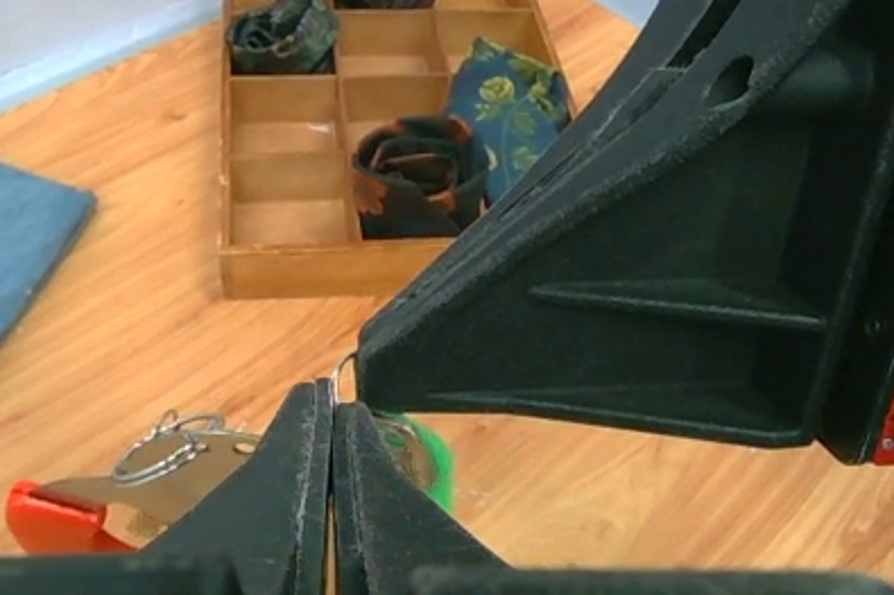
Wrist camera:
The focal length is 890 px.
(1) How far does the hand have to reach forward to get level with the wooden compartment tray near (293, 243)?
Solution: about 0.313 m
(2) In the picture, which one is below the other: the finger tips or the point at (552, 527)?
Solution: the point at (552, 527)
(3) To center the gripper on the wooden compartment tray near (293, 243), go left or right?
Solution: left
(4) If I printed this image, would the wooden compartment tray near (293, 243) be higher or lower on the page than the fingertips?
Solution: higher
